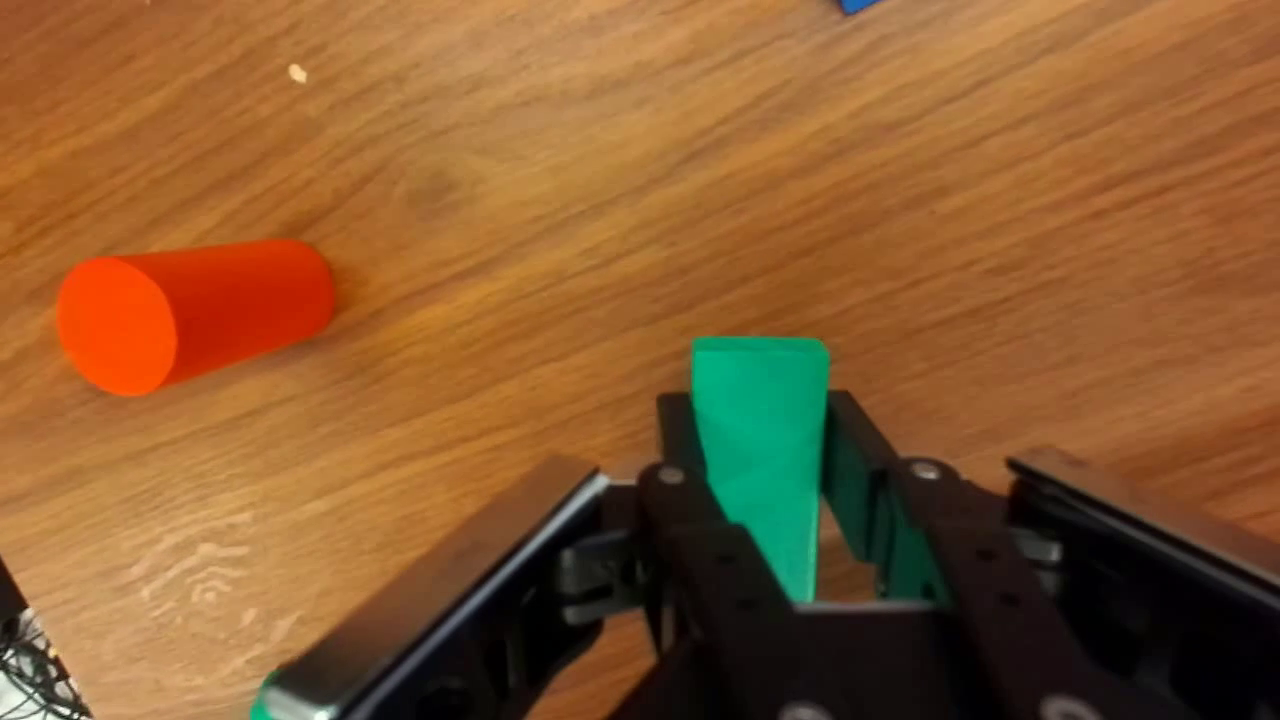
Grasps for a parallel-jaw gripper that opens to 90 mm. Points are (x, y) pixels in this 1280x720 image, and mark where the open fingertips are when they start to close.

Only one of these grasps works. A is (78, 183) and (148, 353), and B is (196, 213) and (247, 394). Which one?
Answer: B

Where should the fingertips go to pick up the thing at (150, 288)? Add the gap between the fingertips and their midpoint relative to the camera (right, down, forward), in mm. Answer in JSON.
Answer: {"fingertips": [[186, 204], [247, 403]], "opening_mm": 52, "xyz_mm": [-107, -14, 185]}

